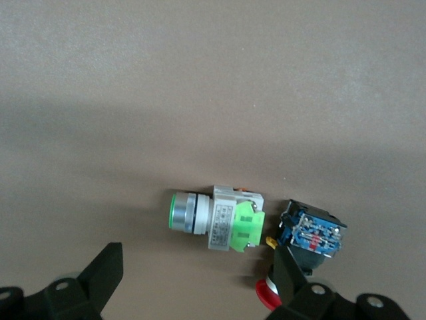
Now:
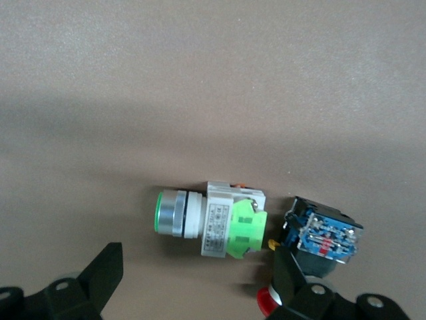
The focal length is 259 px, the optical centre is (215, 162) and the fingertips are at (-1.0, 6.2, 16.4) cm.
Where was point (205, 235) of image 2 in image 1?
[212, 231]
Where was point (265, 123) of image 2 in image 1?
[264, 136]
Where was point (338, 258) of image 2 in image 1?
[325, 252]
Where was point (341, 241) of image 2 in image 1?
[328, 237]
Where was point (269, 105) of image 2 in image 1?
[268, 120]
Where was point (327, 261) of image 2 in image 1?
[316, 255]
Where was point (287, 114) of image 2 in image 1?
[283, 129]
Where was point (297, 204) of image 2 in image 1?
[291, 206]
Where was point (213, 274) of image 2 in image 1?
[217, 266]
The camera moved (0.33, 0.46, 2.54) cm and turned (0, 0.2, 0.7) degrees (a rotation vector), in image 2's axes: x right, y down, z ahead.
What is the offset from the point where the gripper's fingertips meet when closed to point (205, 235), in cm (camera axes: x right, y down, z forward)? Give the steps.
Match in image 1: (212, 231)
Lens distortion: small
Without the rotation = (212, 231) rotated by (0, -0.2, -0.7) degrees = (212, 231)
Parallax in x = 212 − 205 = 7 px, too small to triangulate
Depth ≈ 13.9 cm
Right of the camera = (x − centre x) × depth / focal length = (205 − 215) × 13.9 / 259 = -0.5 cm
Down from the camera = (y − centre y) × depth / focal length = (235 − 162) × 13.9 / 259 = 3.9 cm
Offset = (right, down, depth) − fingertips = (-0.5, 3.9, 13.9) − (-1.0, 6.2, 16.4) = (0.5, -2.3, -2.5) cm
Between the fingers? no
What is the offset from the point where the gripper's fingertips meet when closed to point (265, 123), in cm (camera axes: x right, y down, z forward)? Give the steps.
Match in image 1: (264, 136)
Lens distortion: small
Without the rotation = (264, 136) rotated by (0, -0.2, -0.7) degrees = (263, 135)
Parallax in y = 135 − 123 = 12 px
Pixels from centre = 135 − 162 = -27 px
Depth = (focal length × move down − pixels from centre × move ahead) / parallax = (259 × 0.46 − (-27) × 2.54) / 12 = (119.14 − (-68.58)) / 12 = 187.72 / 12 = 15.6 cm
Right of the camera = (x − centre x) × depth / focal length = (265 − 215) × 15.6 / 259 = 3.0 cm
Down from the camera = (y − centre y) × depth / focal length = (123 − 162) × 15.6 / 259 = -2.3 cm
Offset = (right, down, depth) − fingertips = (3.0, -2.3, 15.6) − (-1.0, 6.2, 16.4) = (4.0, -8.5, -0.8) cm
Between the fingers? no
